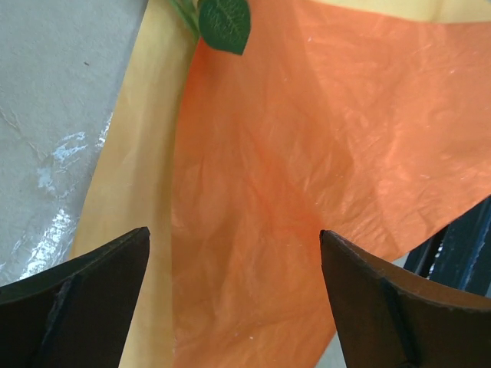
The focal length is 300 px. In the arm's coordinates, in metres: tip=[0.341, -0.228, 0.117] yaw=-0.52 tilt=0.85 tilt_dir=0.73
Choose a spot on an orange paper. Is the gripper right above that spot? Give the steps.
Orange paper: pixel (347, 124)
Going straight down, the gripper lands at: (198, 211)
Offset right in the picture ≈ 0.143 m
Offset up in the picture ≈ 0.078 m
Picture right, in the arm's axes = (cos(yaw), sin(yaw)) = (cos(-0.52), sin(-0.52)) = (0.868, -0.497)
Picture up, in the arm's axes = (-sin(yaw), cos(yaw)) = (0.497, 0.868)
Move = offset right * picture right + offset up * picture up = 0.143 * (0.868, -0.497) + 0.078 * (0.497, 0.868) = (0.163, -0.003) m
Target = tip + move = (0.341, -0.228) + (0.163, -0.003) = (0.504, -0.231) m
Length of the move = sqrt(0.163^2 + (-0.003)^2) = 0.163 m
Lined up (within 0.02 m)? 0.163 >= 0.02, so no
